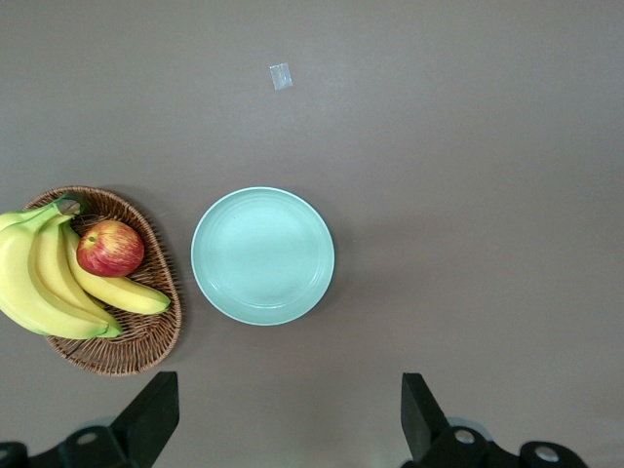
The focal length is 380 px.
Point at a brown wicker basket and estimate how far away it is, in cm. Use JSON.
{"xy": [148, 338], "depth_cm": 56.0}
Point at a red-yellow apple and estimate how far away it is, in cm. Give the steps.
Pixel: (111, 251)
Endpoints: (110, 220), (110, 276)
Size in pixels = 276 - 220 = 56 px
Real size ≈ 7.1 cm
Distance from the camera = focal length · real size / size in pixels = 380 · 7.1 / 56 = 48.2 cm
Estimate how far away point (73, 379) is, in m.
0.59
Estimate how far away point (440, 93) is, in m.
0.50
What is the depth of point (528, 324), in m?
0.57
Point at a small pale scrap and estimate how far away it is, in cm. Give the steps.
Pixel: (280, 73)
Endpoints: (278, 64), (284, 87)
Size in pixels = √((284 - 278)² + (87 - 64)²) = 24 px
Real size ≈ 3.1 cm
Distance from the camera = focal length · real size / size in pixels = 380 · 3.1 / 24 = 49.1 cm
